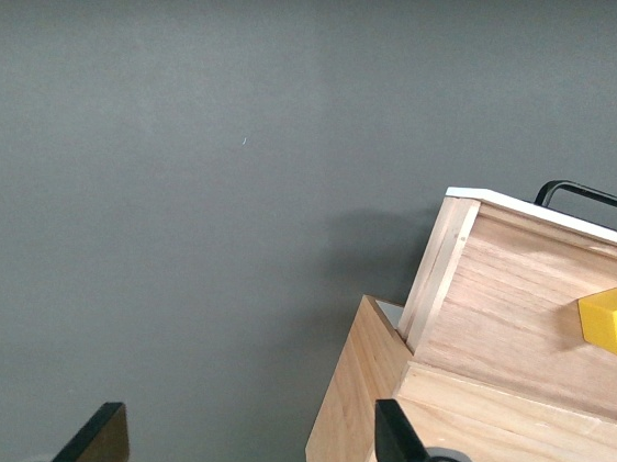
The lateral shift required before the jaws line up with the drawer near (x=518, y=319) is 27cm to the right.
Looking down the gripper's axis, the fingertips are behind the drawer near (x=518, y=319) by 29cm.
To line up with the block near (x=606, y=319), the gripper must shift right.
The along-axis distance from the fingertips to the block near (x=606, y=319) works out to 25cm.
